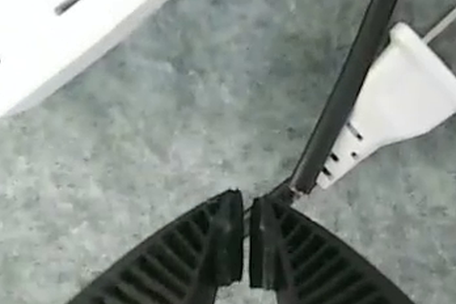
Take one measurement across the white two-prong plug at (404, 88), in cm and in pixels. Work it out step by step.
Physical size ≈ 2.0 cm
Endpoints: (384, 51), (427, 132)
Apparent size = √((427 − 384)² + (132 − 51)²) = 92 px
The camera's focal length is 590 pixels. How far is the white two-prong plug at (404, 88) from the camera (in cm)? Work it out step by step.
Distance = focal length × physical size ÷ apparent size = 590 × 2.0 ÷ 92 = 12.8 cm
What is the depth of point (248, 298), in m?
0.151
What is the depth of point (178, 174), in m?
0.145
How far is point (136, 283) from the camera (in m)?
0.099
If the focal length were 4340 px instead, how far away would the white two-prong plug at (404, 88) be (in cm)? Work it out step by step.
Distance = focal length × physical size ÷ apparent size = 4340 × 2.0 ÷ 92 = 94.3 cm
